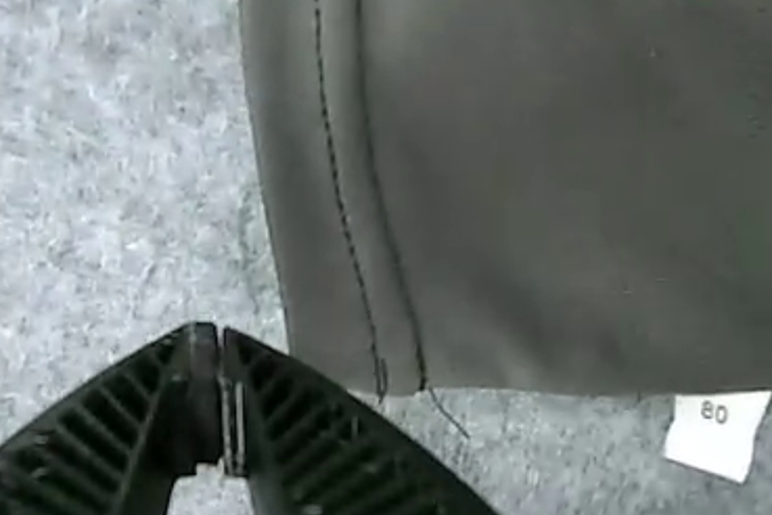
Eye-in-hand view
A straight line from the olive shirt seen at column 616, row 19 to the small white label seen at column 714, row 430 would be 7cm long.
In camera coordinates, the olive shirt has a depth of 15cm.
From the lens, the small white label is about 17cm away.
